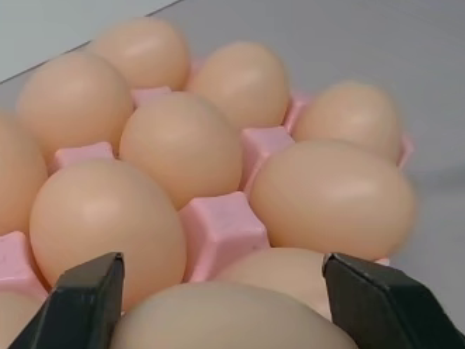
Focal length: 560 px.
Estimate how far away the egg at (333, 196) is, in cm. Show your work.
Physical span: about 4.7 cm
Edge pixels: (253, 185), (416, 209)
Span in the image = sqrt((416 - 253)^2 + (209 - 185)^2) = 165 px
Depth = focal length * physical span / span in the image = 560 * 4.7 / 165 = 16.0 cm
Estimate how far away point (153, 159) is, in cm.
15.9
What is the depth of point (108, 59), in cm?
20.8
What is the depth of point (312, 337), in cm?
8.1
